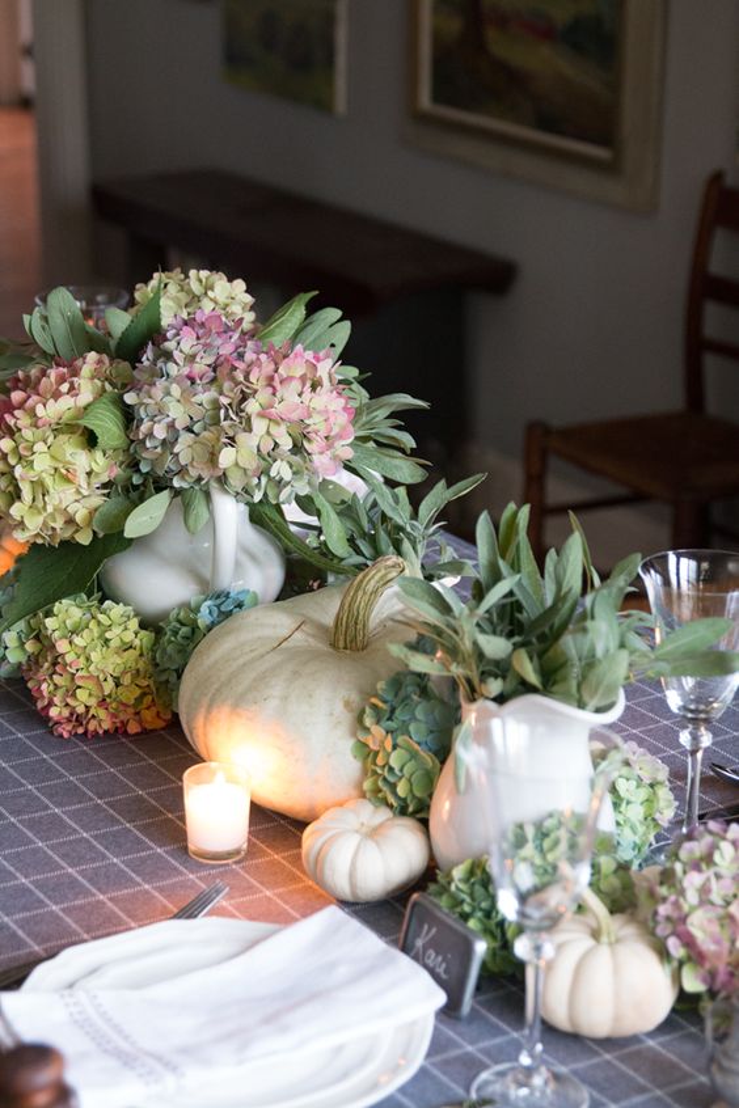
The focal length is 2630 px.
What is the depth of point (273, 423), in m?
2.04
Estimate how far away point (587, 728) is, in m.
1.77
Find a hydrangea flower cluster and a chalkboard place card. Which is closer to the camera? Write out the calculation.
Hydrangea flower cluster: pixel (237, 413), depth ≈ 205.1 cm
Chalkboard place card: pixel (443, 950), depth ≈ 175.7 cm
Comparison: 175.7 < 205.1
Closer to the camera: chalkboard place card
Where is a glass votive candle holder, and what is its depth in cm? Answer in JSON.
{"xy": [216, 811], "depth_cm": 192.9}
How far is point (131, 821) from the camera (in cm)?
200.7
